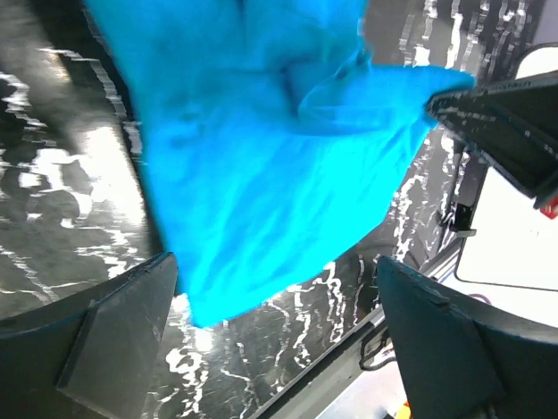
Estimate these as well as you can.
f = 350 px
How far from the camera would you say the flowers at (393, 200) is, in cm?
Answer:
I can't tell, because I don't see any flowers.
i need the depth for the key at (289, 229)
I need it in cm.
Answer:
I can't find the key in this picture.
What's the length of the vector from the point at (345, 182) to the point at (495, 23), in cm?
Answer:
28.2 centimetres.
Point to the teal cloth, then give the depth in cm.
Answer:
(262, 155), 21.5 centimetres
